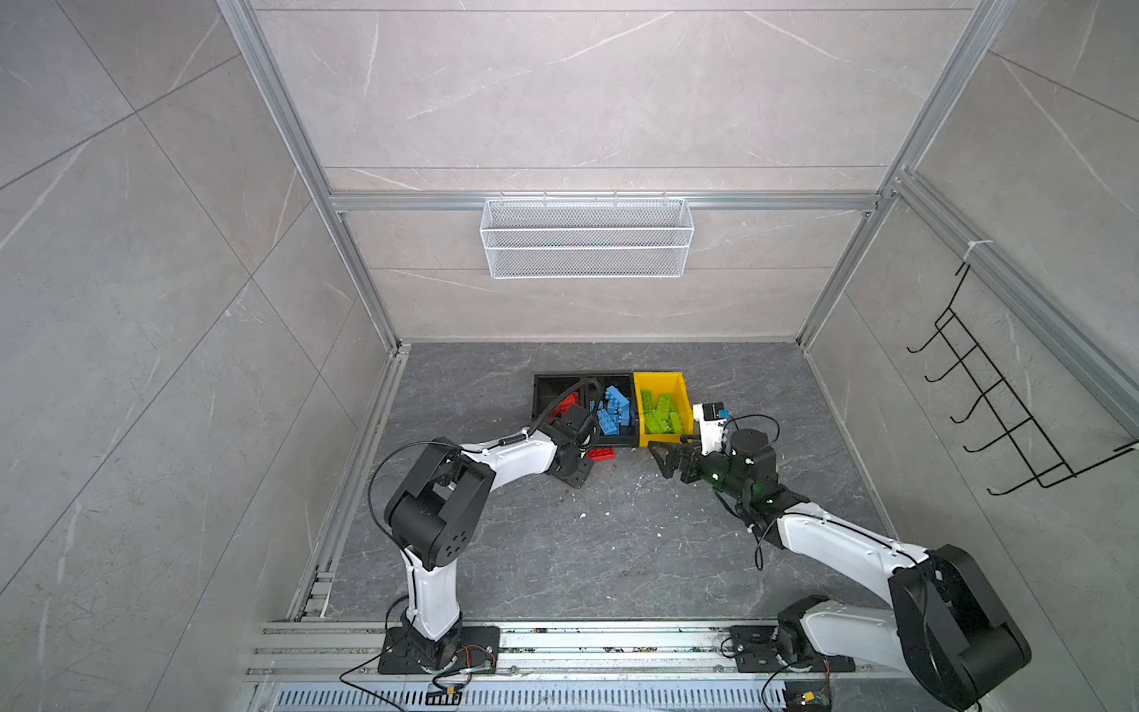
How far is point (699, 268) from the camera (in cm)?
108.1
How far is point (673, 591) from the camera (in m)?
0.818
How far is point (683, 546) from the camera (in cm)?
87.0
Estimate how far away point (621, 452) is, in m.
1.004
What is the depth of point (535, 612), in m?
0.792
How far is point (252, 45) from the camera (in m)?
0.715
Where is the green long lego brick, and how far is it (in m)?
(665, 403), 1.055 m
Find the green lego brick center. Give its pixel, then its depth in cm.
(657, 421), 103.4 cm
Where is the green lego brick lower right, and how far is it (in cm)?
(677, 422), 101.9 cm
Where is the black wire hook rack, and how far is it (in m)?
(1047, 466), 0.594 m
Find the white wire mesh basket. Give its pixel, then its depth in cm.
(520, 243), 90.3 cm
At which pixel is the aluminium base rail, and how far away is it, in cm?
(294, 667), 73.5 cm
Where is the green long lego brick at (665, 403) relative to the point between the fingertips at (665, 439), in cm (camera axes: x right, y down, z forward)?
3.9, -6.1, 19.6
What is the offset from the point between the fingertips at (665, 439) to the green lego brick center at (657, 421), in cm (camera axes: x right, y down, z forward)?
1.6, -1.8, 17.5
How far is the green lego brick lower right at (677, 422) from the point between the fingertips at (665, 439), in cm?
17.2
